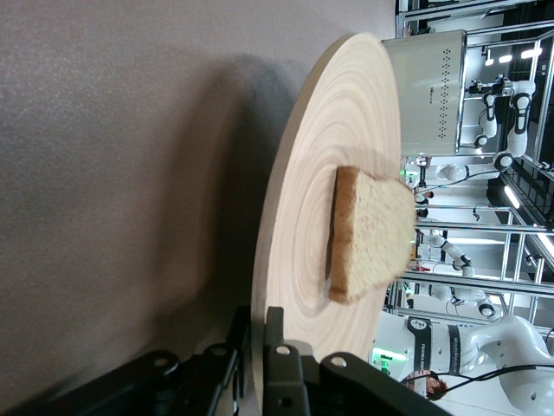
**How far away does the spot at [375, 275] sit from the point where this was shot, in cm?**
Roughly 29.7 cm

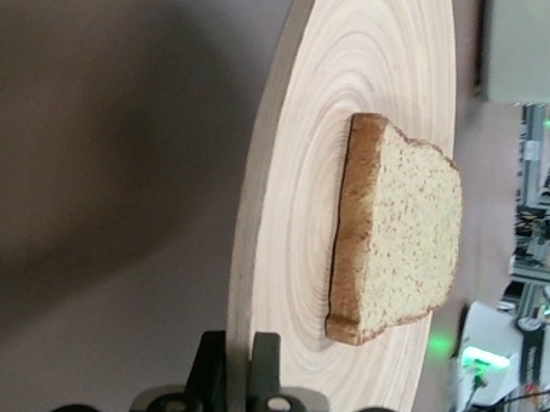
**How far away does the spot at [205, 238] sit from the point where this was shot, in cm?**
Roughly 33.4 cm

